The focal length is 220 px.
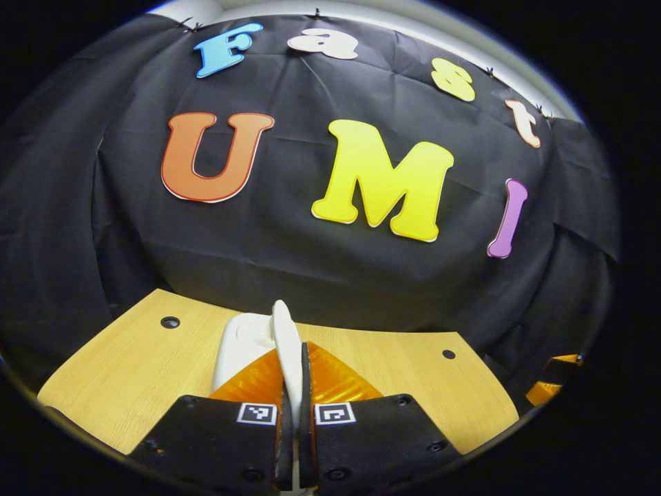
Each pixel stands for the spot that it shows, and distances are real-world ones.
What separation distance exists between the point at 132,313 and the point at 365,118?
0.826 m

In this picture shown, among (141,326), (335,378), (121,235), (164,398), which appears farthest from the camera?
(121,235)

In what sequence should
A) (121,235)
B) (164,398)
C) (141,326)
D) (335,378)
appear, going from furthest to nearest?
(121,235) → (141,326) → (164,398) → (335,378)

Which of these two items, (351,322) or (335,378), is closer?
(335,378)

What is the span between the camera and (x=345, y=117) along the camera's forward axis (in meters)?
0.456

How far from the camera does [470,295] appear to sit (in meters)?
0.644

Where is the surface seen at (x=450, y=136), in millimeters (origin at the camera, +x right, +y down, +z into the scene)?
(358, -360, 488)

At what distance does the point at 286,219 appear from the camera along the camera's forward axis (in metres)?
0.516

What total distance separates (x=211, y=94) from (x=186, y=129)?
0.454ft

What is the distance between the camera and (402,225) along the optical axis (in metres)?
0.537

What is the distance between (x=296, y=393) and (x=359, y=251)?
1.583ft

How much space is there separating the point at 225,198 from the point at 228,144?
0.160 m

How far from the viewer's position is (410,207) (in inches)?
20.73

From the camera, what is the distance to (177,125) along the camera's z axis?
0.407m

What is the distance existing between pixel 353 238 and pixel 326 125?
32.6cm

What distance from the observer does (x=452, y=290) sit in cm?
62.1

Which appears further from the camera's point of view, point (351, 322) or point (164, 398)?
point (351, 322)

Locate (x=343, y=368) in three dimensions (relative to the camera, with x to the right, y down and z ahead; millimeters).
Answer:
(9, 72, 101)

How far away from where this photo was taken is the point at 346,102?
17.50 inches

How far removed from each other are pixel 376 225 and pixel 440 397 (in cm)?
52.5

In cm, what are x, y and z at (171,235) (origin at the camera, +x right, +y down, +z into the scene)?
(-43.1, -4.1, 48.6)

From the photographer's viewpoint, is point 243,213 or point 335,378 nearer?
point 335,378

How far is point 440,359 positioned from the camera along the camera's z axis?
523mm
